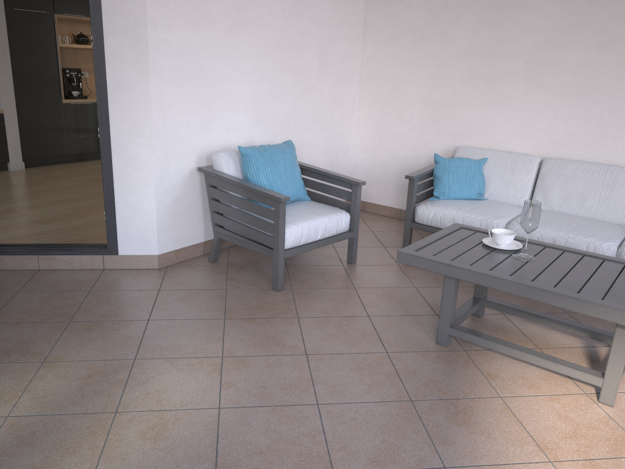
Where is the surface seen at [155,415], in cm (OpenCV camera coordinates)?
(-61, 71, 212)

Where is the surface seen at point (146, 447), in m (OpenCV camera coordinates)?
(-0.59, 0.77, 1.94)

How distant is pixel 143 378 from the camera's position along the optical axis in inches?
92.9

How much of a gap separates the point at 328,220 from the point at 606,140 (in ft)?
6.86

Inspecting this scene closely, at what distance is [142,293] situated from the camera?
3.21 metres

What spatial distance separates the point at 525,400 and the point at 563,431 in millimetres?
216

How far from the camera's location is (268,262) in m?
3.79

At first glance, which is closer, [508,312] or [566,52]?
[508,312]

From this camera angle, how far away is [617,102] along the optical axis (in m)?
3.75

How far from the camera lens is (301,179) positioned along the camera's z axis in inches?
148

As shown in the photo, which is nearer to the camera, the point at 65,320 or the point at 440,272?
the point at 440,272

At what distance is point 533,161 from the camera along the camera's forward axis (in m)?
3.99

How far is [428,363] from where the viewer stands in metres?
2.58

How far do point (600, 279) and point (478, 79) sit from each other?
235cm

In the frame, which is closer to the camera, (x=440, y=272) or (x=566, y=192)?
(x=440, y=272)

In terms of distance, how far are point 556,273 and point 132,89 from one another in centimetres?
254

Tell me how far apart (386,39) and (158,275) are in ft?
9.29

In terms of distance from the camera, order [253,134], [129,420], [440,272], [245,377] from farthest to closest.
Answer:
[253,134] > [440,272] > [245,377] > [129,420]

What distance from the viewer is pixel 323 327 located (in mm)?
2889

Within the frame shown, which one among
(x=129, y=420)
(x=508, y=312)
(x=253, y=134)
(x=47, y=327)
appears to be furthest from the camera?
(x=253, y=134)

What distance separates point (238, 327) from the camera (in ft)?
9.34

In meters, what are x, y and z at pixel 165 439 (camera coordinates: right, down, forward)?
(-0.54, 0.75, 1.99)

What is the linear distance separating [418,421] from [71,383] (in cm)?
146
